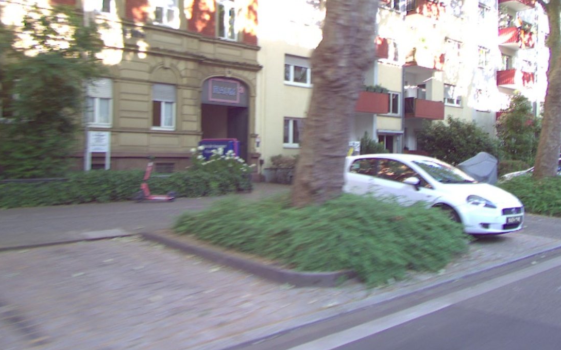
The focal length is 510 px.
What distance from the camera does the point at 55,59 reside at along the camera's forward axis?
428 inches

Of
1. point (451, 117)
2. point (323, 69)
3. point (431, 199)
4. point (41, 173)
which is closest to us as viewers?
point (323, 69)

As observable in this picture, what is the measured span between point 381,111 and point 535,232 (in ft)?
58.5

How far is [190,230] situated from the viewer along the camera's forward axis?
8330mm

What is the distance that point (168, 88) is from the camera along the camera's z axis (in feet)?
60.2

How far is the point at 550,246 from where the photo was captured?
890 cm

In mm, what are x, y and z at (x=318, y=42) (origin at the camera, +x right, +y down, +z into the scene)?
(541, -1859, 7442)

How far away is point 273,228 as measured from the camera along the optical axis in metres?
7.12

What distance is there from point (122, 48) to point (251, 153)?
6.84 metres

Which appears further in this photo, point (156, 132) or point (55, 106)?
point (156, 132)

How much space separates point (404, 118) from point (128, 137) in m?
16.7

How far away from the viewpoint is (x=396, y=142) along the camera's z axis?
28.9m

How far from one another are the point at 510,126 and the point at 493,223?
27470mm

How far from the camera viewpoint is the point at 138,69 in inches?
680

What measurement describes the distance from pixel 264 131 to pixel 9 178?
38.1ft

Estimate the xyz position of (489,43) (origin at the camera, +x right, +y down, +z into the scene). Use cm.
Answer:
(1412, -862, 3515)

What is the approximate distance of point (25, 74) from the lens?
463 inches

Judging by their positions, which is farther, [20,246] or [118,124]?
[118,124]

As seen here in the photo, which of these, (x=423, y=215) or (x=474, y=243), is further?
(x=474, y=243)

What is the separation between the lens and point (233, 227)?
7.62m

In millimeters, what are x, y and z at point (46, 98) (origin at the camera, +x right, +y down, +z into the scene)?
(-5729, -1798, 12174)

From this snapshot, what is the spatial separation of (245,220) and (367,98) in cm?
1865

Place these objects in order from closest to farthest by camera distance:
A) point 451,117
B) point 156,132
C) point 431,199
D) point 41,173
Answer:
1. point 431,199
2. point 41,173
3. point 156,132
4. point 451,117
